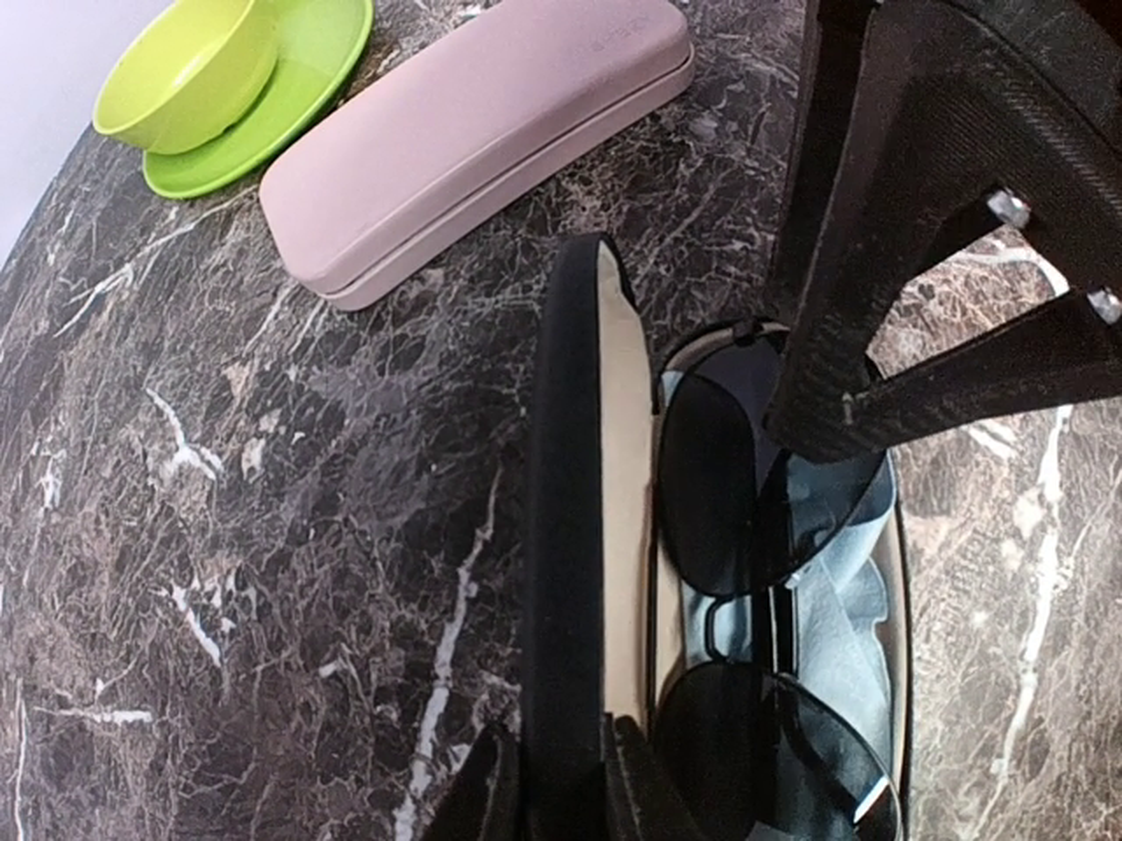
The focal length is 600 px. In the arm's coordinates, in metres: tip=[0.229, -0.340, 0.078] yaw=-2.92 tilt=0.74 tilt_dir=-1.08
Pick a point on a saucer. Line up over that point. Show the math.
Saucer: at (325, 34)
Going straight down, the gripper lands at: (617, 684)
Error right in the image ~ -0.130 m
Error up in the image ~ 0.293 m
Image right, in the arm's axes = (cos(yaw), sin(yaw)) = (cos(-2.92), sin(-2.92)) = (-0.976, -0.220)
Image up, in the arm's axes = (-sin(yaw), cos(yaw)) = (0.220, -0.976)
Move = error right * image right + error up * image up = -0.130 * (-0.976, -0.220) + 0.293 * (0.220, -0.976) = (0.191, -0.257) m
Target = tip + move = (0.229, -0.340) + (0.191, -0.257) = (0.420, -0.597) m
Distance to move = sqrt(0.191**2 + (-0.257)**2) = 0.320 m
Lined up already (within 0.02 m)? 0.320 >= 0.02, so no
